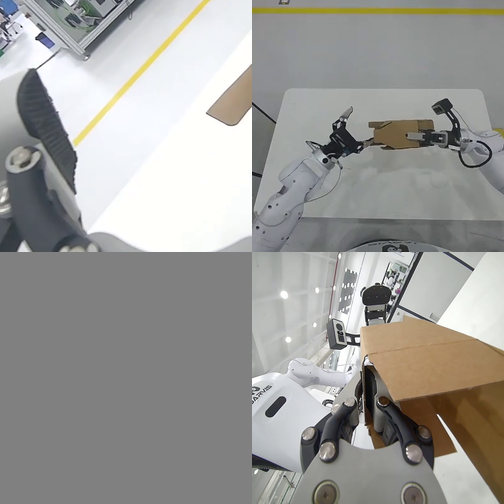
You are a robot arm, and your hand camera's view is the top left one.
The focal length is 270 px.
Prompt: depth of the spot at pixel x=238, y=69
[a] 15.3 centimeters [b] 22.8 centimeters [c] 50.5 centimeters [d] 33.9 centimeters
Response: [c] 50.5 centimeters

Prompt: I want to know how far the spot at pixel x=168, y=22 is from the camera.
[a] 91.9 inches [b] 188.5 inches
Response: [a] 91.9 inches

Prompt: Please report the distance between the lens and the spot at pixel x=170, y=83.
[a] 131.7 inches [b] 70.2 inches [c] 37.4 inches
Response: [b] 70.2 inches

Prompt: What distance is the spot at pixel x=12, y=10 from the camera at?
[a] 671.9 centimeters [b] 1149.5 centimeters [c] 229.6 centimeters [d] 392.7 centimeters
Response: [a] 671.9 centimeters

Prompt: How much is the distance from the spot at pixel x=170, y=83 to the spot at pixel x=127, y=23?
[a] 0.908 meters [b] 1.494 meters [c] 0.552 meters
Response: [b] 1.494 meters

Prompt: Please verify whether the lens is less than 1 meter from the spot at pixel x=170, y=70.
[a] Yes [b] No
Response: [b] No

